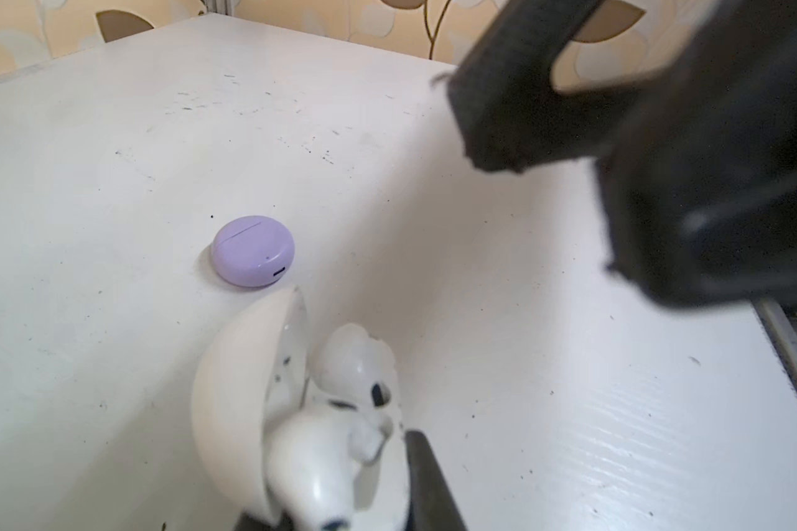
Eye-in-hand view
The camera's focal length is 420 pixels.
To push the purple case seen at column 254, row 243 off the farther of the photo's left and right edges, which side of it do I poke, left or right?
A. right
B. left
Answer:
B.
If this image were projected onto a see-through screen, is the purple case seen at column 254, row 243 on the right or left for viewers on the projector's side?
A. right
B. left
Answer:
B.
